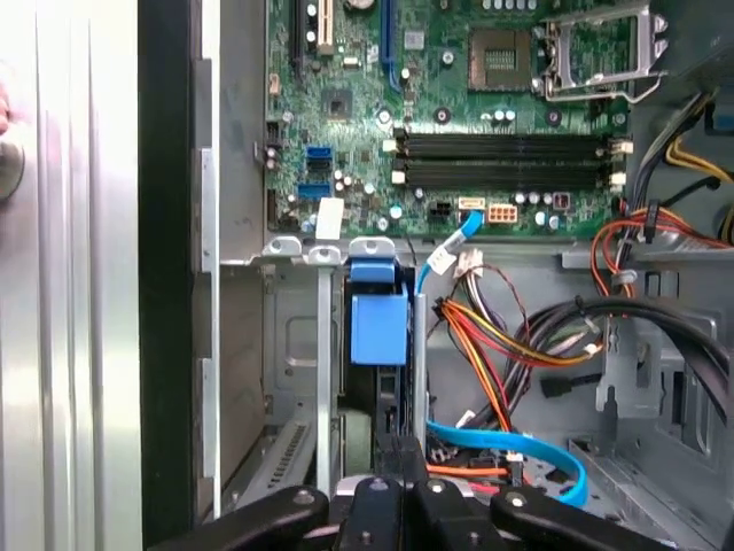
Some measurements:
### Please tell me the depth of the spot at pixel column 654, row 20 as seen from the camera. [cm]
27.3 cm

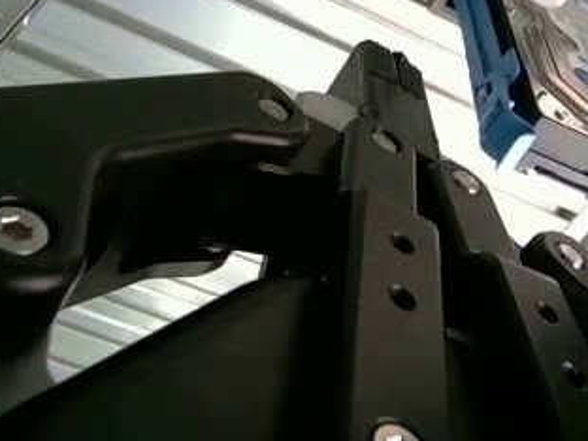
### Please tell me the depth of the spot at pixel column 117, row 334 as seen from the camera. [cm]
53.2 cm

